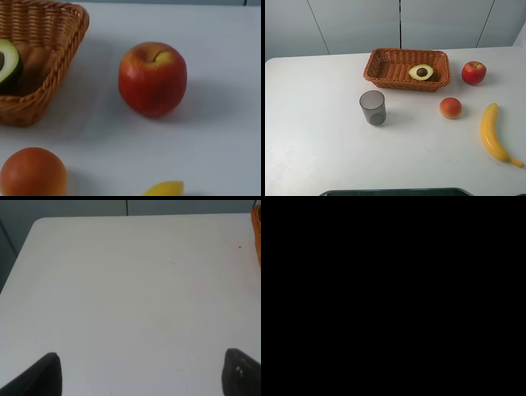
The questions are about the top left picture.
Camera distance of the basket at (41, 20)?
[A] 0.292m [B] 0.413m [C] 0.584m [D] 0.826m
C

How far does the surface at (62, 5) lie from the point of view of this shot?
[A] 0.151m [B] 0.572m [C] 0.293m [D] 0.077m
B

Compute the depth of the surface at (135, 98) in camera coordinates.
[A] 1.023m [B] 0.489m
B

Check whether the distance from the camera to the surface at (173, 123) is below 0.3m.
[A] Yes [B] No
B

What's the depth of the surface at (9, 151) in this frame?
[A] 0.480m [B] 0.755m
A

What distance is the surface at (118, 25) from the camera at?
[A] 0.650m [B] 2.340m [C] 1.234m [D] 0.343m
A

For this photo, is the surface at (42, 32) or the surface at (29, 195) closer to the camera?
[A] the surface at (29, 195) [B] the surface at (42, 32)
A

